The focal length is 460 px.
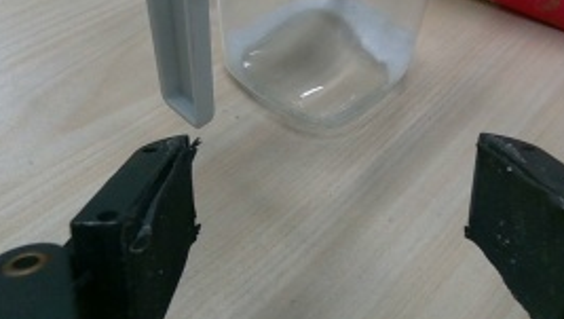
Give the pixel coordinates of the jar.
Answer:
[326, 26]

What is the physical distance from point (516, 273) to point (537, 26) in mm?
196

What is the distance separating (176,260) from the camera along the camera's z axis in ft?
0.297

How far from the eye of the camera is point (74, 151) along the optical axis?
0.180 m

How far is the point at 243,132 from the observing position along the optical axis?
186 mm

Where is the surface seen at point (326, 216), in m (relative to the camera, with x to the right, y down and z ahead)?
(0.016, 0.020, 0.163)

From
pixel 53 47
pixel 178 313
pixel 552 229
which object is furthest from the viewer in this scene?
pixel 53 47

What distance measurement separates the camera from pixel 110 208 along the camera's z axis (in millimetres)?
72

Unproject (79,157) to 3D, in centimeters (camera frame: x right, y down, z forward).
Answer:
(-7.7, -0.1, 17.8)

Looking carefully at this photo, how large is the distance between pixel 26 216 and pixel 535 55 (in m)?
0.231

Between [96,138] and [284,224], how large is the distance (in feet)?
0.275

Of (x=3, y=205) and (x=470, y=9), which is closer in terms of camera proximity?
(x=3, y=205)

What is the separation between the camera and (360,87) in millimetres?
195

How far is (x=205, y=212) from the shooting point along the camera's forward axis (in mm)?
164

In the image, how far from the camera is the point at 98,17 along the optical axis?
0.231 m

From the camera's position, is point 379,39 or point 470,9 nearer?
point 379,39

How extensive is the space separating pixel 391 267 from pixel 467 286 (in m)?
0.025

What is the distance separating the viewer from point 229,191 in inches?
6.66
